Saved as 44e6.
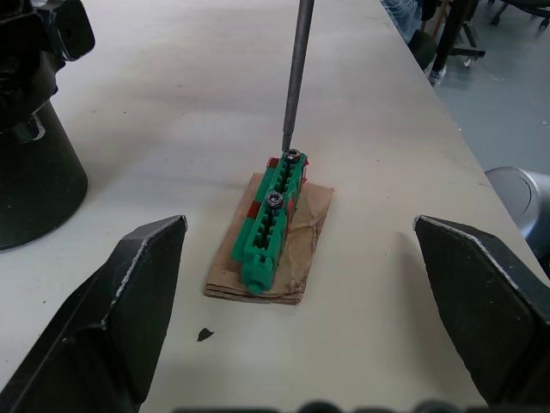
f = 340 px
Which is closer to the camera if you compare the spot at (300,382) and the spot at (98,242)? The spot at (300,382).
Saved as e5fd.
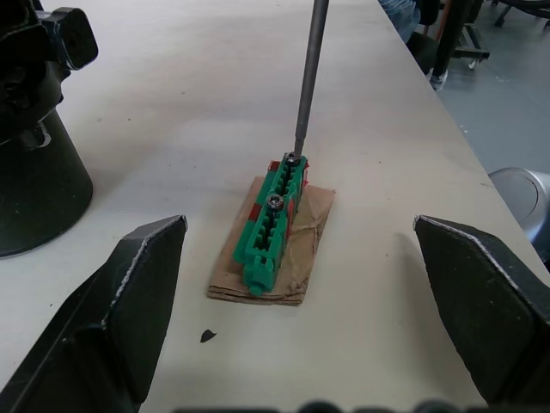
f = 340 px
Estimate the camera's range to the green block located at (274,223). 99 millimeters.
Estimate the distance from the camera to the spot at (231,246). 109 millimeters.
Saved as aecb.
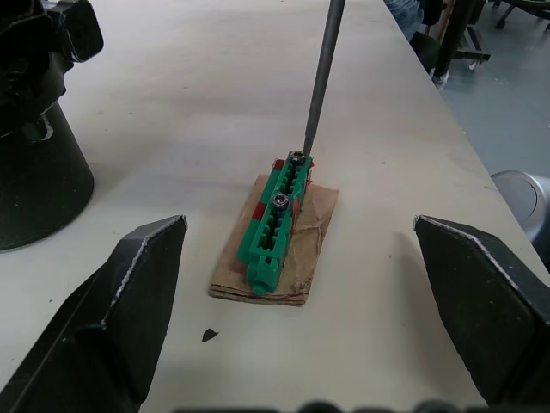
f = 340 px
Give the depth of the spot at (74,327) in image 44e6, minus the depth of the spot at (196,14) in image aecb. -211 millimeters.
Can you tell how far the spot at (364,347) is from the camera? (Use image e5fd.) 88 millimeters.
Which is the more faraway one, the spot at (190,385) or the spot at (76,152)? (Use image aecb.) The spot at (76,152).
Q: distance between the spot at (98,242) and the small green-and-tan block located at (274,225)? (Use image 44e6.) 59 millimeters.
